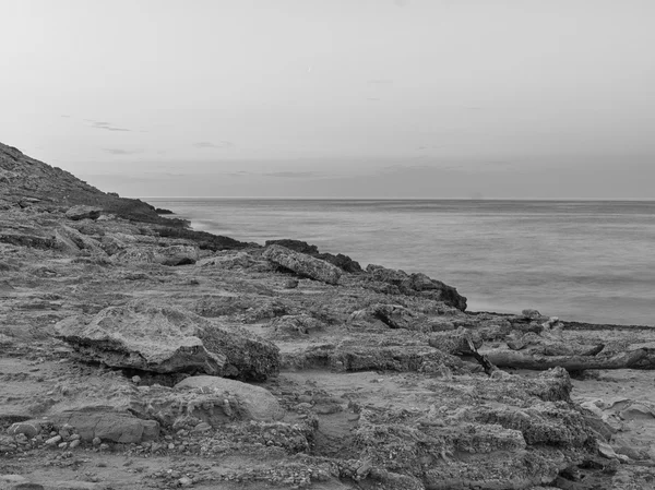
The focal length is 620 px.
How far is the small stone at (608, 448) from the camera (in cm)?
660.9
